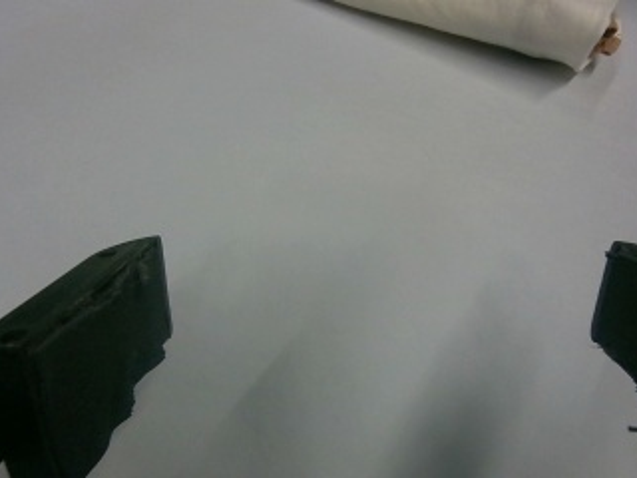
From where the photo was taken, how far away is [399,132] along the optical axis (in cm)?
18.3

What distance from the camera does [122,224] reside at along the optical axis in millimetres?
154

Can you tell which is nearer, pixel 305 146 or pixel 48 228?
pixel 48 228

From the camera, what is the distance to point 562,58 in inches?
8.26

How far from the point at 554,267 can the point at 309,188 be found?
91mm

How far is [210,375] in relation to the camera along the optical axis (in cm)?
12.3

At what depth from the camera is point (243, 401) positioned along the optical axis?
119 millimetres

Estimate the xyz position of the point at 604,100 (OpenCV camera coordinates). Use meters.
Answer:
(0.139, -0.067, 0.201)

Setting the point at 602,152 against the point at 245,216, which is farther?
the point at 602,152

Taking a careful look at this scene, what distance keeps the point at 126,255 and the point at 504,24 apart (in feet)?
0.70

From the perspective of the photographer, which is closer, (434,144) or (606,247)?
(606,247)

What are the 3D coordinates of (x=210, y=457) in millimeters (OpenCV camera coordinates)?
(-27, 55, 111)

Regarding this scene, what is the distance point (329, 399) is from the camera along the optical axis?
11.9cm

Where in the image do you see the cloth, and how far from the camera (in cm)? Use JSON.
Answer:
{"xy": [504, 20], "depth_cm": 21.1}

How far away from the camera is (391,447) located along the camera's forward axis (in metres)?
0.11

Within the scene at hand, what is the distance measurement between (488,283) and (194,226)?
10.2cm

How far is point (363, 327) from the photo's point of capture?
131mm

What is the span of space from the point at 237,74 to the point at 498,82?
127mm
